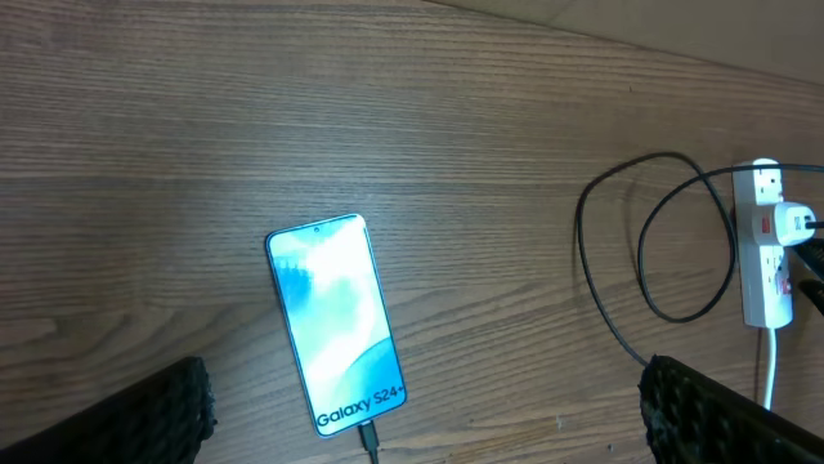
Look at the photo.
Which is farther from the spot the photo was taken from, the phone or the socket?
The socket
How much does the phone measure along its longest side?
15.5 centimeters
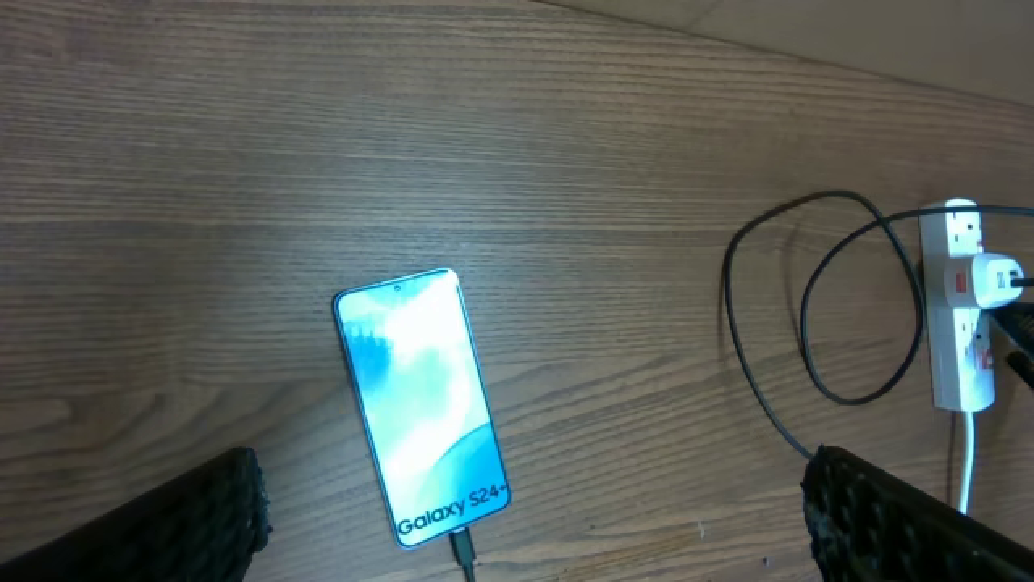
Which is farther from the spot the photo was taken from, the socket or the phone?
The socket
